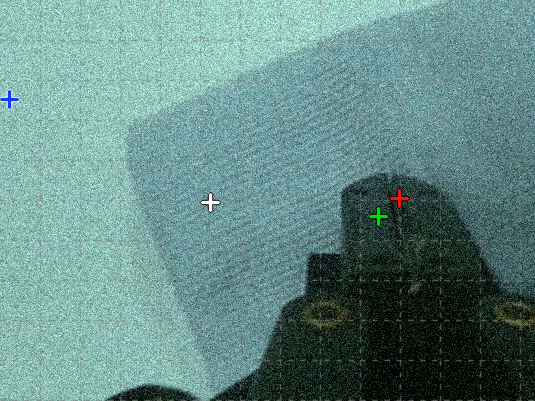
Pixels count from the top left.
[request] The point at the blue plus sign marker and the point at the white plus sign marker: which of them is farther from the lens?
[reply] the point at the blue plus sign marker
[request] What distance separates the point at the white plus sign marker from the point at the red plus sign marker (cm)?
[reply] 3.9 centimetres
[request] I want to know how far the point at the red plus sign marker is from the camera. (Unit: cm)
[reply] 9.5 centimetres
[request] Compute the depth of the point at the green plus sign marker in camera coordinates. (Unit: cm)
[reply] 9.0 centimetres
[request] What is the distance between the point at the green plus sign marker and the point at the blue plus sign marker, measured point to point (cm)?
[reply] 12.7 centimetres
